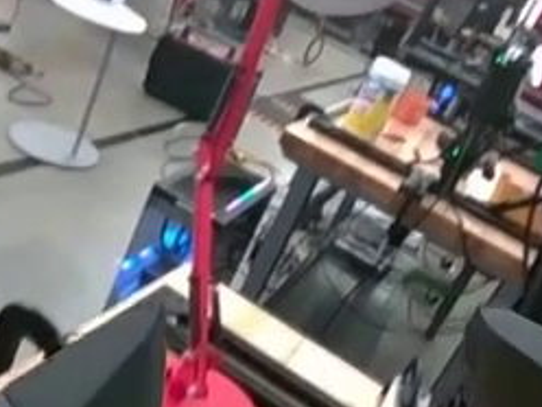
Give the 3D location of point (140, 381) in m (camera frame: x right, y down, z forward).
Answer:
(-0.016, 0.022, 0.088)

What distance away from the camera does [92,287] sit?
7.753 ft

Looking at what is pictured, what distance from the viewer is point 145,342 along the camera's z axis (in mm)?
90

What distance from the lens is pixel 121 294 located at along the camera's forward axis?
2.122m

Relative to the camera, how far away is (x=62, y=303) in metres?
2.228

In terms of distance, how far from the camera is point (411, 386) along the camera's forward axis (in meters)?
0.866

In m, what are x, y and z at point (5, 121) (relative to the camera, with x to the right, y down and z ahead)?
(-1.215, -0.374, 3.209)

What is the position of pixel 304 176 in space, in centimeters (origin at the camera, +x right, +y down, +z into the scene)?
(8.8, -7.2, 189.0)

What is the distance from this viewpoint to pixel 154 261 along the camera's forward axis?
2013 millimetres

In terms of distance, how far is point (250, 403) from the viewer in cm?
73.6

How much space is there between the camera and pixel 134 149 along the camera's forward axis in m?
3.485

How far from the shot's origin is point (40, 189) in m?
2.803
